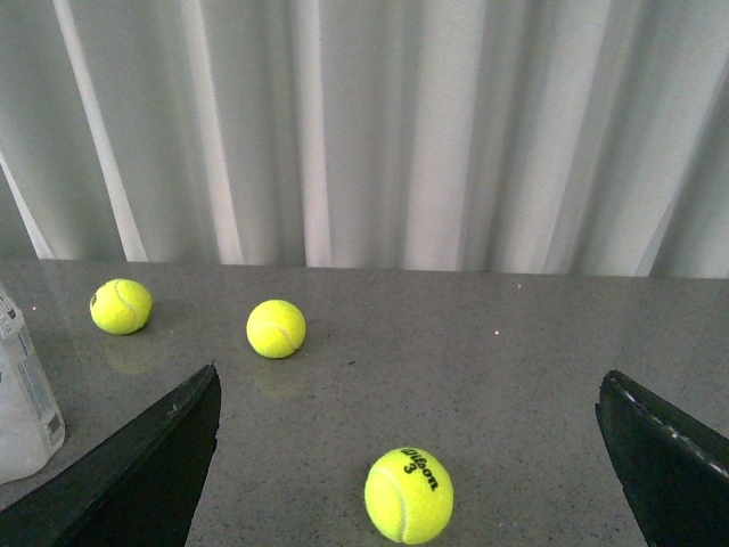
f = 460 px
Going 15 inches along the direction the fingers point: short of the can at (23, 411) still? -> Nope
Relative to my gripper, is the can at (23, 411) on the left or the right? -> Should be left.
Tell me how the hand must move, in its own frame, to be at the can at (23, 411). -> The gripper should go 11.4 inches left, 8.3 inches down and 7.4 inches forward.
